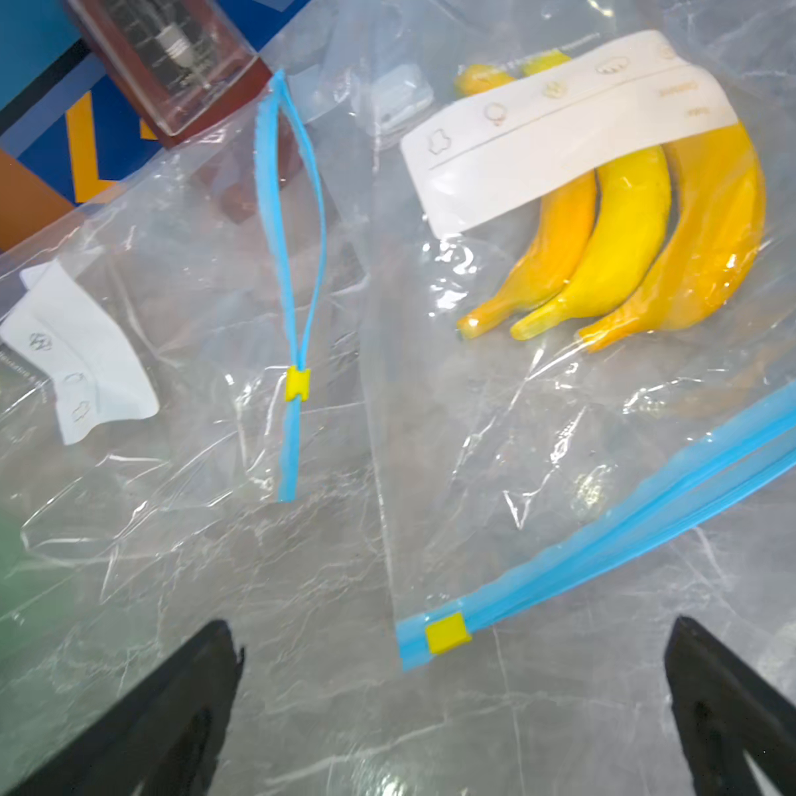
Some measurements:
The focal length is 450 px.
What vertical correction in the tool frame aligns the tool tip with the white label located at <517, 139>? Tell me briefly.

Around 9.2 centimetres up, I think.

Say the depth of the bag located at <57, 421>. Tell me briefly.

25.4 centimetres from the camera.

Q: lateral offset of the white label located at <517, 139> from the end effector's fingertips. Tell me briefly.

About 2.7 centimetres to the right, I think.

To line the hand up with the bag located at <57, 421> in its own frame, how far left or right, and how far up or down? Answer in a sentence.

It's 22.6 centimetres to the left and 4.2 centimetres down in the gripper's frame.

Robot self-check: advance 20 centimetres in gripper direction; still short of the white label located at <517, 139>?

Nope

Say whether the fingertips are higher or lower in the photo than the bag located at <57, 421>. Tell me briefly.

In the photo, the fingertips appear lower than the bag located at <57, 421>.

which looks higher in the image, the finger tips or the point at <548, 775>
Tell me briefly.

In the image, the finger tips appear higher than the point at <548, 775>.

